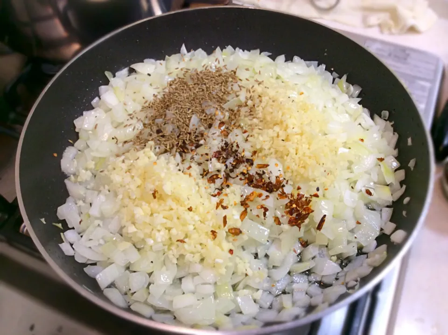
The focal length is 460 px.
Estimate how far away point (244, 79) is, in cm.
35.9
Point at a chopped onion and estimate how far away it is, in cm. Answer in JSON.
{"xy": [108, 275], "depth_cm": 28.3}
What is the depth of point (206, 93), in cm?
34.6
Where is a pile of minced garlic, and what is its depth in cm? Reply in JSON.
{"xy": [174, 208], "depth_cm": 28.5}
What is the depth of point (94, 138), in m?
0.339
